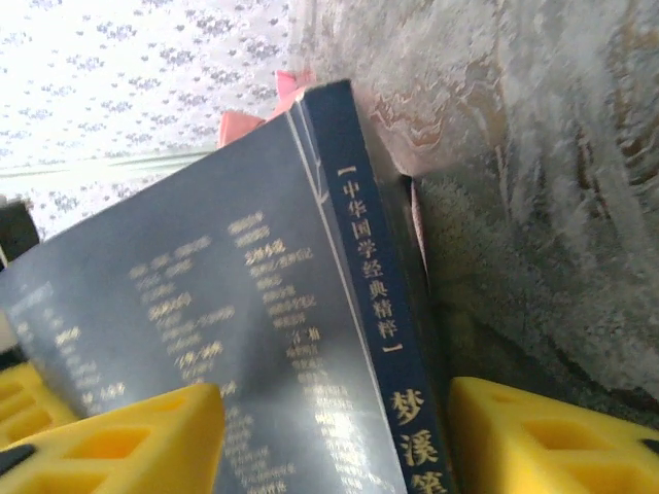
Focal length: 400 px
**Between the spot at pixel column 415, row 148 and the spot at pixel column 213, row 30, what's closest to the camera?**
the spot at pixel column 415, row 148

**Can you measure the spot at pixel column 480, row 130 to the spot at pixel column 635, row 46?**
0.055 m

**Report the point-to-point distance between the spot at pixel column 103, row 72 and the spot at pixel column 643, row 193.**
0.724 m

**how far is the spot at pixel column 213, row 30 from the spot at pixel column 415, row 148 in real life**
0.512 m

**distance from camera to the spot at pixel column 103, row 72?**
0.613 m

